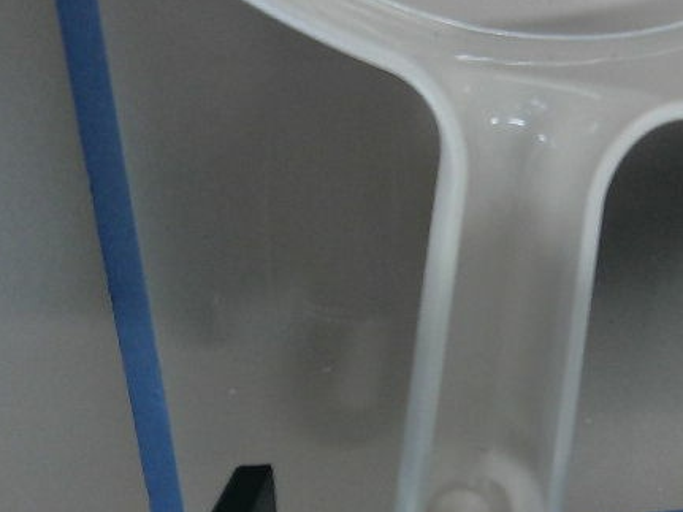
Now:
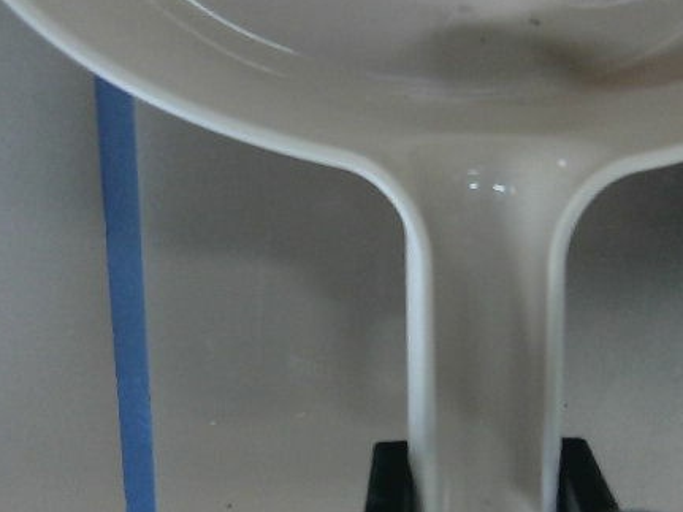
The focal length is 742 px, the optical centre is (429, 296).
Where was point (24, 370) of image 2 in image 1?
[20, 358]
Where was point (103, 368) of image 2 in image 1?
[106, 345]
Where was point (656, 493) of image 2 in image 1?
out of view
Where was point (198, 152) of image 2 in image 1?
[180, 85]
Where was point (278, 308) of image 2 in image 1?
[287, 250]
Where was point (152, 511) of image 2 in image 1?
[179, 502]
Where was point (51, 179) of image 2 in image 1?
[24, 136]
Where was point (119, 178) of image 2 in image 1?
[98, 125]
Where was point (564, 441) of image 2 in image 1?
on the gripper
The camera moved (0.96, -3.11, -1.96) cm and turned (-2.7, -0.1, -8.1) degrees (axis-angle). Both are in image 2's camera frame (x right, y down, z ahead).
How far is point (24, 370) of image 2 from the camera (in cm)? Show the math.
Match in image 1: (20, 358)
Lens distortion: small
Corrected for the turn = (20, 358) rotated by (2.7, 0.1, 8.1) degrees = (20, 265)
Disparity in y = 265 - 370 = -105 px
Pixels from centre = 265 - 296 = -31 px
Depth = (focal length * move down - pixels from centre * move ahead) / disparity = (742 * (-3.11) - (-31) * (-1.96)) / (-105) = (-2307.62 - 60.76) / (-105) = -2368.38 / (-105) = 22.6 cm
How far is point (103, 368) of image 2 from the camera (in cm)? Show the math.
Match in image 1: (106, 345)
Lens distortion: small
Corrected for the turn = (106, 345) rotated by (2.7, 0.1, 8.1) degrees = (107, 264)
Disparity in y = 264 - 368 = -104 px
Pixels from centre = 264 - 296 = -32 px
Depth = (focal length * move down - pixels from centre * move ahead) / disparity = (742 * (-3.11) - (-32) * (-1.96)) / (-104) = (-2307.62 - 62.72) / (-104) = -2370.34 / (-104) = 22.8 cm
